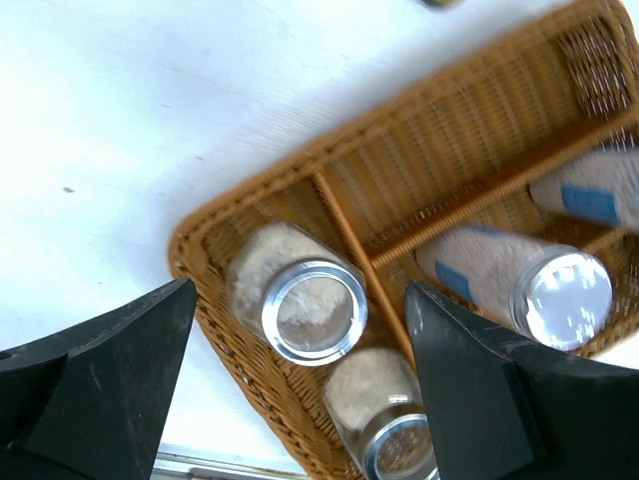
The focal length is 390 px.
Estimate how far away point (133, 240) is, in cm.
32.5
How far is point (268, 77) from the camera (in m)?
0.318
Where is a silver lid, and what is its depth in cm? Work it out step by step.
Position in the image: (310, 269)
Edges: (314, 259), (314, 365)
Span in the image = 365 - 259 = 106 px
Physical span ~ 6.9 cm
Distance = focal length * physical span / span in the image = 390 * 6.9 / 106 = 25.4 cm
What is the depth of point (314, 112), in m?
0.330
